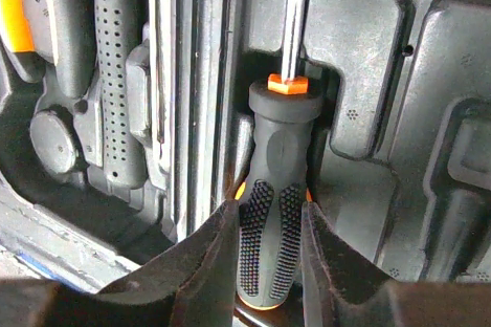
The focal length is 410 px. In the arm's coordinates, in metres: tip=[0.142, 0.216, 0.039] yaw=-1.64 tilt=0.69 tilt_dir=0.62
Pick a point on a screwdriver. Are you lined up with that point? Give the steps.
Screwdriver: pixel (116, 4)
Going straight down, the gripper lands at: (271, 212)
Error right in the image ≈ -0.073 m
Error up in the image ≈ 0.071 m
Image right, in the arm's axes = (cos(yaw), sin(yaw)) = (cos(-1.64), sin(-1.64)) = (-0.069, -0.998)
Image up, in the arm's axes = (-sin(yaw), cos(yaw)) = (0.998, -0.069)
Move = error right * image right + error up * image up = -0.073 * (-0.069, -0.998) + 0.071 * (0.998, -0.069) = (0.076, 0.068) m
Target = tip + move = (0.142, 0.216) + (0.076, 0.068) = (0.218, 0.284) m
Length of the move = sqrt(0.076^2 + 0.068^2) = 0.102 m
Lined up (within 0.02 m)? 0.102 >= 0.02, so no
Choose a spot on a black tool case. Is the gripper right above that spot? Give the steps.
Black tool case: pixel (465, 50)
Going straight down, the gripper lands at: (271, 212)
Error right in the image ≈ 0.057 m
Error up in the image ≈ 0.060 m
Image right, in the arm's axes = (cos(yaw), sin(yaw)) = (cos(-1.64), sin(-1.64)) = (-0.069, -0.998)
Image up, in the arm's axes = (-sin(yaw), cos(yaw)) = (0.998, -0.069)
Move = error right * image right + error up * image up = 0.057 * (-0.069, -0.998) + 0.060 * (0.998, -0.069) = (0.056, -0.061) m
Target = tip + move = (0.142, 0.216) + (0.056, -0.061) = (0.198, 0.155) m
Length of the move = sqrt(0.056^2 + (-0.061)^2) = 0.083 m
Lined up (within 0.02 m)? 0.083 >= 0.02, so no
